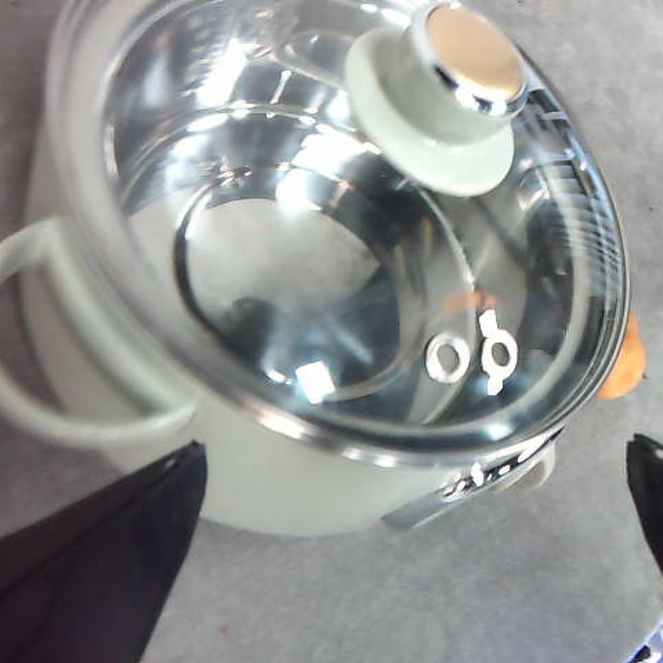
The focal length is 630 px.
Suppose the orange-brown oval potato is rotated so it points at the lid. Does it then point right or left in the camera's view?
left
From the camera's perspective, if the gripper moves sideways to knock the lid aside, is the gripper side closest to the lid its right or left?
left
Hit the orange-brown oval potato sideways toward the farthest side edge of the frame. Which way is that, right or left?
left
